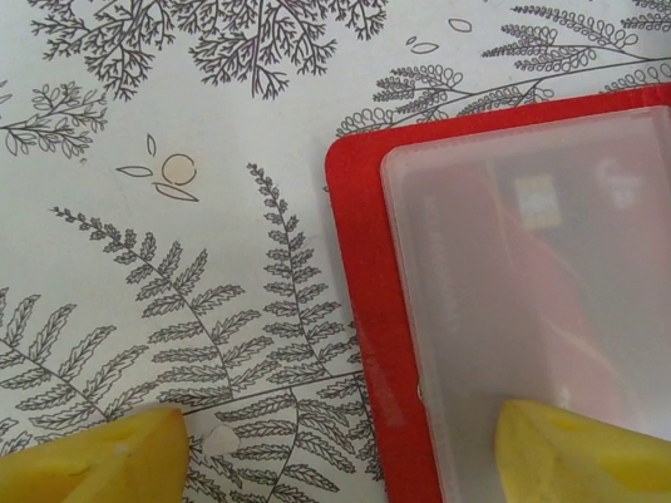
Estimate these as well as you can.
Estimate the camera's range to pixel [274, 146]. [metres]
That's 0.108 metres.
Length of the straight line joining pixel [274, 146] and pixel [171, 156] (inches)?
About 0.9 inches apart.
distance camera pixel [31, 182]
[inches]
The depth is 4.2 inches.
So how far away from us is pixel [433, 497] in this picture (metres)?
Maybe 0.097 metres.
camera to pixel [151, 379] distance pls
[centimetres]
The depth is 10.1 centimetres.
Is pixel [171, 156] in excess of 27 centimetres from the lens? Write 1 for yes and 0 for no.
0
